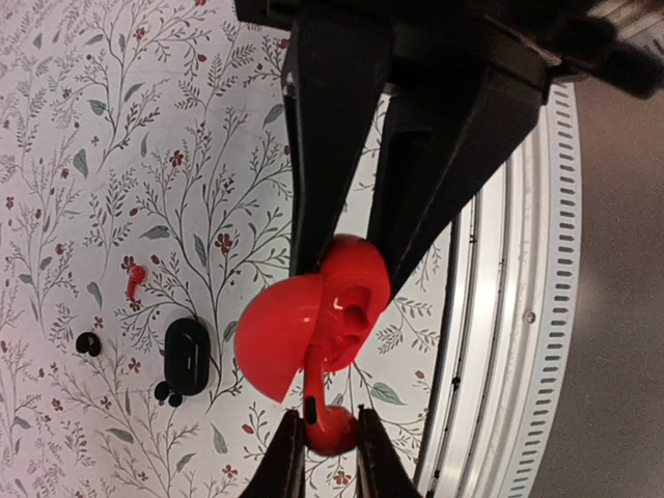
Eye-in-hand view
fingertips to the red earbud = 1.4 centimeters.
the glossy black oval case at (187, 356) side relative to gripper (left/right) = Left.
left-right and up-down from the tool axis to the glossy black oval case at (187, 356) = 11.5 centimeters to the left / 10.6 centimeters down.
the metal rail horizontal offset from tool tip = 14.4 centimeters to the right.
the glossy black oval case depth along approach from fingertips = 13.3 centimeters.
